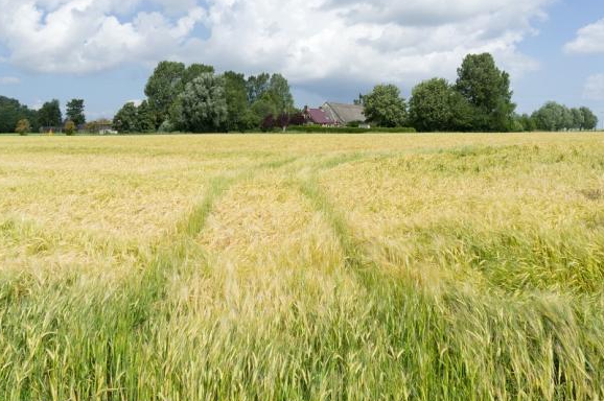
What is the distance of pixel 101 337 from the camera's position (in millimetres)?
2052

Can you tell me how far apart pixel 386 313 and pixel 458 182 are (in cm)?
658

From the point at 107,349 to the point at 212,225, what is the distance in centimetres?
334

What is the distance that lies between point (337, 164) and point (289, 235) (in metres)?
11.3

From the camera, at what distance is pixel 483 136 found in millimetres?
36224

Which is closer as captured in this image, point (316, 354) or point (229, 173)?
point (316, 354)

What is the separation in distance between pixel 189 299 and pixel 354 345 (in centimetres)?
119

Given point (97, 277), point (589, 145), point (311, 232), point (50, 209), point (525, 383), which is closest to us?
point (525, 383)

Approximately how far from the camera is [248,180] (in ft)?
34.1

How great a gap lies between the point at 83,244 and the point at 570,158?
1281 cm

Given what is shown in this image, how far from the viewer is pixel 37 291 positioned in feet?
8.34

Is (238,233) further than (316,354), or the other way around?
(238,233)

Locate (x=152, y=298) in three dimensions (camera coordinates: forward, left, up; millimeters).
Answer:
(2624, 1045, -680)

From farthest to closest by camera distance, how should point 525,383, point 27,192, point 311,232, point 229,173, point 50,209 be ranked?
1. point 229,173
2. point 27,192
3. point 50,209
4. point 311,232
5. point 525,383

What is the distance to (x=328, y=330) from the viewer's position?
2.13 metres

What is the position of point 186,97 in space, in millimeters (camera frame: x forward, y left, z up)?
(65032, 19818, 17631)

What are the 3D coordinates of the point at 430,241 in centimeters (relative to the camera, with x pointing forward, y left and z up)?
(414, -138, -45)

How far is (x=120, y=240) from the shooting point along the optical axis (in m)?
4.02

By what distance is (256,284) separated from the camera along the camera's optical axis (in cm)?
277

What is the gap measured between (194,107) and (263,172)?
189 ft

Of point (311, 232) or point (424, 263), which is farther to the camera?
point (311, 232)

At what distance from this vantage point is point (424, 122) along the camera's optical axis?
73357 millimetres

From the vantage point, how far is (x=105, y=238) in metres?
4.04
